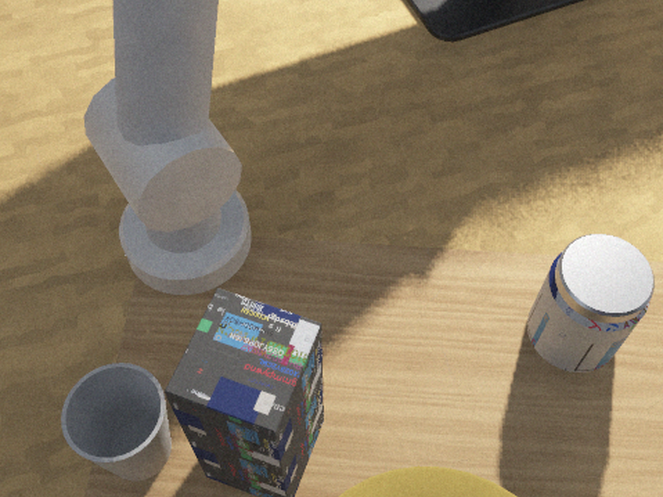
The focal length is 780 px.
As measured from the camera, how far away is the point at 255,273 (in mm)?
695

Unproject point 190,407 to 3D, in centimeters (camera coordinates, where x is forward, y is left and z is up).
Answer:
(45.8, 8.2, -9.2)

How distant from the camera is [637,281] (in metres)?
0.572

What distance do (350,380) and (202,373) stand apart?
21.2 cm

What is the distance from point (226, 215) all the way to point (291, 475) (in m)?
0.240

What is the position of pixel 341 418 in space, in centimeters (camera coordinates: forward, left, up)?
(62.7, -0.8, -13.5)

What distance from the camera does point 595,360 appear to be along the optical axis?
621 millimetres

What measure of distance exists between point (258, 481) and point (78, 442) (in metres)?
0.126

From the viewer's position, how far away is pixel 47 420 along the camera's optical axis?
628mm

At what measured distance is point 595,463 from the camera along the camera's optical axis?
0.609m

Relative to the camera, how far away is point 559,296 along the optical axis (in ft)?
1.916

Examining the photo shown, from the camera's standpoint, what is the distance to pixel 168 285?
2.190 ft

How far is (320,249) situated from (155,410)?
204 millimetres

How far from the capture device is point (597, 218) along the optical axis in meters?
0.726

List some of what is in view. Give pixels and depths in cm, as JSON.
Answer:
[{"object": "jar", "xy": [590, 302], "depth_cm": 56.3}, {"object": "box", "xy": [251, 395], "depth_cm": 44.8}, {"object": "cup", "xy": [119, 421], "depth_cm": 61.2}]
